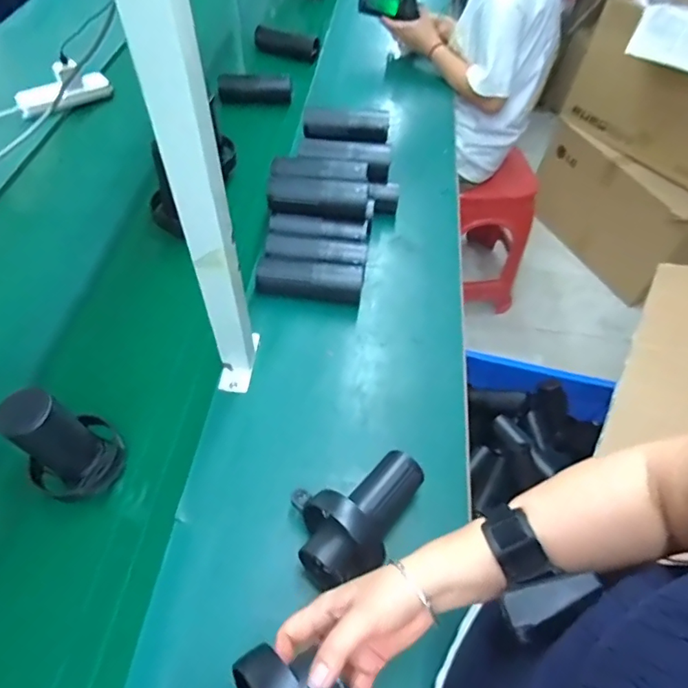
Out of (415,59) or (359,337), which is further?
(415,59)

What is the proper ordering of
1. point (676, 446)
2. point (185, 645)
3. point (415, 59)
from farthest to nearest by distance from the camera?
point (415, 59)
point (185, 645)
point (676, 446)

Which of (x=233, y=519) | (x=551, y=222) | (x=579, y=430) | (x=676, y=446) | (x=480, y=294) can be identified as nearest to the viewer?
(x=676, y=446)

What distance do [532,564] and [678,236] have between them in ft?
5.68

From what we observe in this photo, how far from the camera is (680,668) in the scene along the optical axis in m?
0.18

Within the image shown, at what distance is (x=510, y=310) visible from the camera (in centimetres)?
169.7

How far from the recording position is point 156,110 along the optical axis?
1.280 feet

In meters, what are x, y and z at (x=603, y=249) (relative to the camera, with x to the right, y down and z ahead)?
(0.997, -0.361, 1.874)

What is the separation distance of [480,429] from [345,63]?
109.6 cm

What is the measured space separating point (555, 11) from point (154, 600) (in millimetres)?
1364

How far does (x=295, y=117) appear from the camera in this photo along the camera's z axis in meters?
1.16

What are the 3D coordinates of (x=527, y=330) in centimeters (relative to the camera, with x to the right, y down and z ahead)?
(64.5, -4.7, 171.7)

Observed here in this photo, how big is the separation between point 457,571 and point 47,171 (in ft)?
3.21

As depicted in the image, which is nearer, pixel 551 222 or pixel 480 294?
pixel 480 294

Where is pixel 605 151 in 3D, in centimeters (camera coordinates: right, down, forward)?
(92.0, -67.7, 171.6)

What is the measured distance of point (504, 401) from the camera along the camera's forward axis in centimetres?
110.8

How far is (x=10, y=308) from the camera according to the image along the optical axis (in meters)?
0.89

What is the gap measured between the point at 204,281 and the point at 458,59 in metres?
1.02

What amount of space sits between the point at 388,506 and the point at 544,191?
70.69 inches

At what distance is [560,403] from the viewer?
114.5 cm

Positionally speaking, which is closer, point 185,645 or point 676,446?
point 676,446

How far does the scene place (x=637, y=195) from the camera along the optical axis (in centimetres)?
168.5

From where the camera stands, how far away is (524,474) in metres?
0.98
